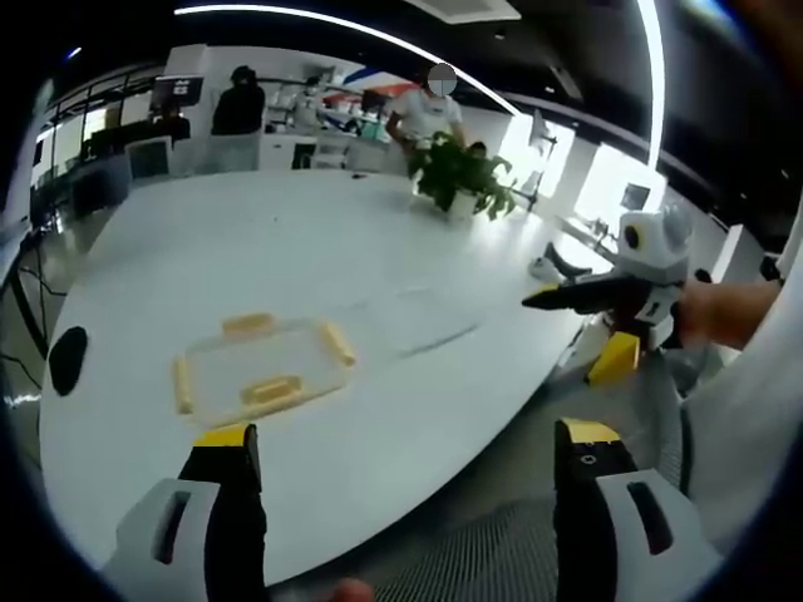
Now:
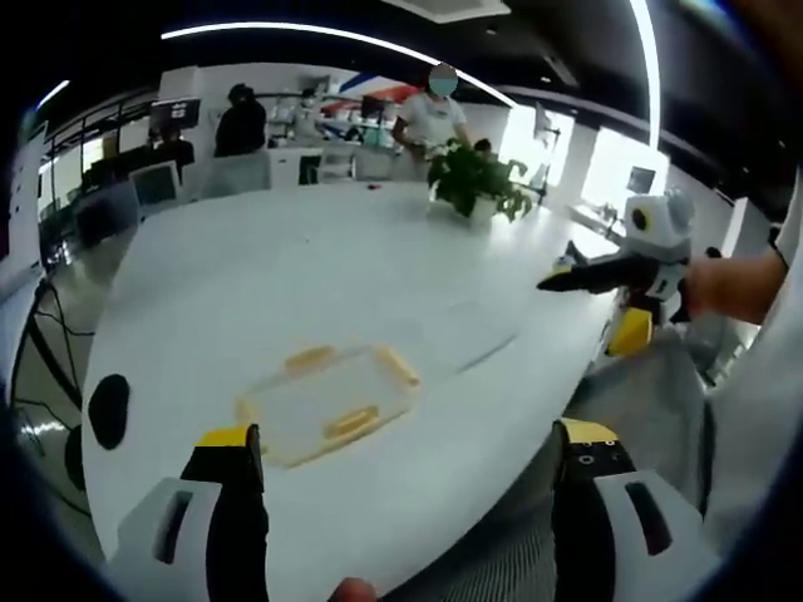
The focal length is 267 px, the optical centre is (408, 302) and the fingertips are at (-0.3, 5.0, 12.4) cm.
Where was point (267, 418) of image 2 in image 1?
[198, 377]
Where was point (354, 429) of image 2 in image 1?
[275, 398]
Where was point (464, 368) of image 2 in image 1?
[412, 352]
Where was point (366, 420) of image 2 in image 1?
[288, 391]
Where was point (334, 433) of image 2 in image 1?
[252, 399]
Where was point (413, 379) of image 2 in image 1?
[348, 358]
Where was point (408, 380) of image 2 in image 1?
[343, 358]
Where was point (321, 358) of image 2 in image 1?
[260, 326]
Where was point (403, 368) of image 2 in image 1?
[339, 345]
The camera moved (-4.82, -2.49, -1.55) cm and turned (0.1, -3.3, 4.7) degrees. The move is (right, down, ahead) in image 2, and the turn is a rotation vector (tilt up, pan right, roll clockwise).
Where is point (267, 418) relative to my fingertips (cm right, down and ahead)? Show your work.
In image 1: (198, 377)
Lens distortion: too large to triangulate
Depth by eye ≈ 22.9 cm
Right of the camera ≈ -14.6 cm
Down from the camera ≈ 12.0 cm
Offset = (right, down, depth) − fingertips = (-14.6, 12.0, 22.9) − (-0.3, 5.0, 12.4) = (-14.3, 7.0, 10.5) cm
If I closed now, would that point be between the fingertips? no
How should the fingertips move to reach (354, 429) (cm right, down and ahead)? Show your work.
In image 1: (275, 398)
Lens distortion: too large to triangulate
Depth by eye ≈ 22.7 cm
Right of the camera ≈ -5.1 cm
Down from the camera ≈ 12.0 cm
Offset = (right, down, depth) − fingertips = (-5.1, 12.0, 22.7) − (-0.3, 5.0, 12.4) = (-4.8, 7.0, 10.3) cm
If I closed now, would that point be between the fingertips? no
